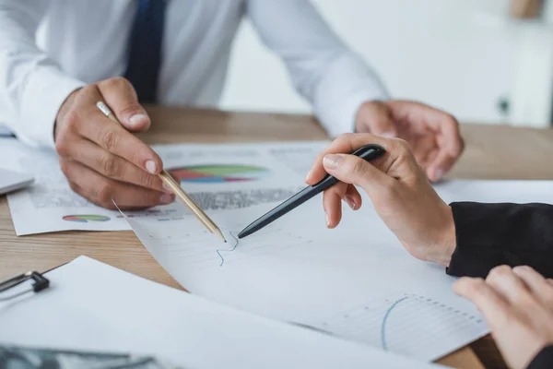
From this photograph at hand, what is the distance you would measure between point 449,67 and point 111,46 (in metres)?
1.65

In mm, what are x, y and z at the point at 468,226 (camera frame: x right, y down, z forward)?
(160, 35, 453)

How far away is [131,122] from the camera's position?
54 centimetres

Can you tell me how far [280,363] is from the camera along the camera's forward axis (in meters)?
0.32

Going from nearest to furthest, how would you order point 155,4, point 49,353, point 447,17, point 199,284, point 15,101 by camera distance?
point 49,353, point 199,284, point 15,101, point 155,4, point 447,17

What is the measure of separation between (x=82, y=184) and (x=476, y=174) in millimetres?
518

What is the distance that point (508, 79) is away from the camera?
7.62 ft

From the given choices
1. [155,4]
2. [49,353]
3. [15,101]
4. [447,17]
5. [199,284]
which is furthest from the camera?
[447,17]

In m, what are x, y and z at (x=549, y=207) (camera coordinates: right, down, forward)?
(0.24, 0.02, 0.47)

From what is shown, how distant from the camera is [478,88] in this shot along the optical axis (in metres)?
2.33

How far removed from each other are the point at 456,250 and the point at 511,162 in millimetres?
438

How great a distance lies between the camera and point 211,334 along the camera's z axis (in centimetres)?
34

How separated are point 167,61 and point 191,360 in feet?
2.80

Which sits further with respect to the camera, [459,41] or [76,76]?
[459,41]

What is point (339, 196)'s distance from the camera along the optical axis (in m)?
0.49

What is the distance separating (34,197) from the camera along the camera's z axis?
57 centimetres

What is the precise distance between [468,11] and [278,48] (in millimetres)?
1361

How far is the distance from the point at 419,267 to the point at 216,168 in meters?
0.32

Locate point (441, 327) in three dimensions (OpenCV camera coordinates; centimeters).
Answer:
(11, 10, 38)

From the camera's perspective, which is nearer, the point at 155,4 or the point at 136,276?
the point at 136,276

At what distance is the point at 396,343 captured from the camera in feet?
1.16

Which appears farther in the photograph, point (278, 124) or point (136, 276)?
point (278, 124)

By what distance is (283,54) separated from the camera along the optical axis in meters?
1.11
